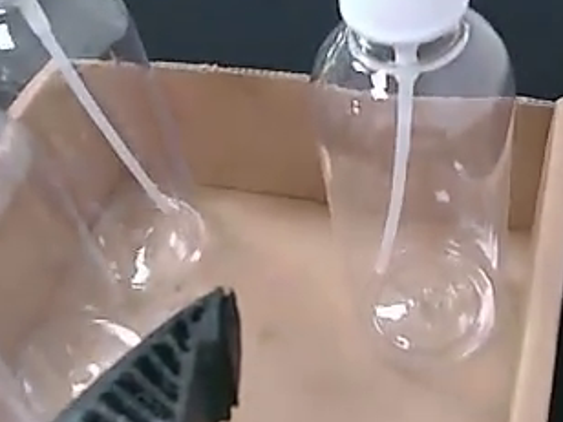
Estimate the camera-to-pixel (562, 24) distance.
roughly 11.5 in
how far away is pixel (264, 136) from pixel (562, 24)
roughly 4.9 in
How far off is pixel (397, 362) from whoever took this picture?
roughly 8.5 in
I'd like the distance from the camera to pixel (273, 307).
roughly 9.3 in
